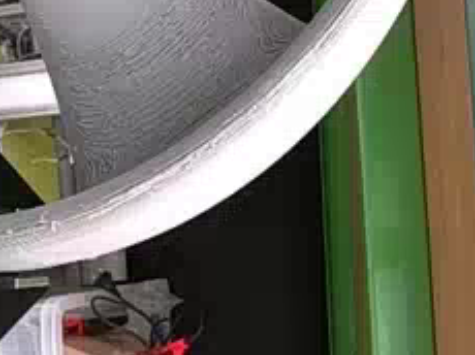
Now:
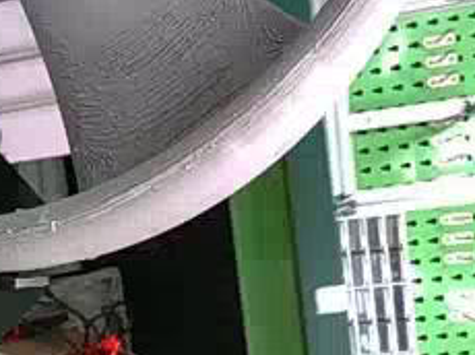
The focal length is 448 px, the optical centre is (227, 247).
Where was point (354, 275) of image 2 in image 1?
hidden
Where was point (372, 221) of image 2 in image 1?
hidden
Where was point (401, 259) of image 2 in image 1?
hidden
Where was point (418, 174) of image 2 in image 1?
out of view
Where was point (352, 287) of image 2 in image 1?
hidden
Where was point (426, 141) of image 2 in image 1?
out of view
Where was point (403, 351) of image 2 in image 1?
out of view
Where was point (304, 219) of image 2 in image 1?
out of view
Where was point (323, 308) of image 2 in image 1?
out of view
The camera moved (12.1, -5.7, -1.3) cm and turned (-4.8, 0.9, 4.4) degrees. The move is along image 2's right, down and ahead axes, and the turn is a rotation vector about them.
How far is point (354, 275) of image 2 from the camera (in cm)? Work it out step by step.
In image 1: hidden, so can't triangulate
Depth by eye ≈ 102.2 cm
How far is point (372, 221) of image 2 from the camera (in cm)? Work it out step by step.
In image 1: hidden, so can't triangulate
Depth by eye ≈ 100.3 cm
